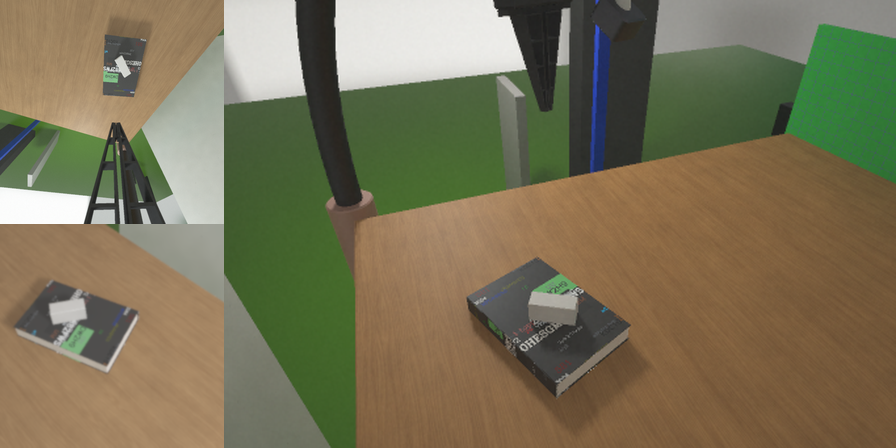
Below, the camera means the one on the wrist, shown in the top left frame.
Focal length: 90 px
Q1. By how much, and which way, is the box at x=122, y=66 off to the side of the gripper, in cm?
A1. right: 3.7 cm

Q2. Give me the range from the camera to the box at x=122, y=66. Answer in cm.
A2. roughly 30.2 cm

